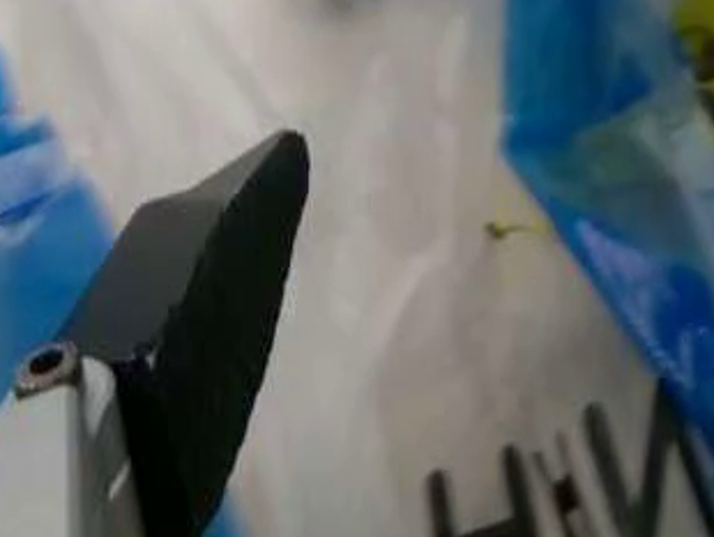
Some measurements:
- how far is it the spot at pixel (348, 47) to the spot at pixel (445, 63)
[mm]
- About 35 mm
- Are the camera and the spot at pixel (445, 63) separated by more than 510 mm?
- Nope
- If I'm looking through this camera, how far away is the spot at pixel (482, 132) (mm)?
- About 238 mm
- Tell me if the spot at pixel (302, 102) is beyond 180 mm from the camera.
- Yep
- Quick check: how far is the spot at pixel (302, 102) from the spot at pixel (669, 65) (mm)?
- About 135 mm
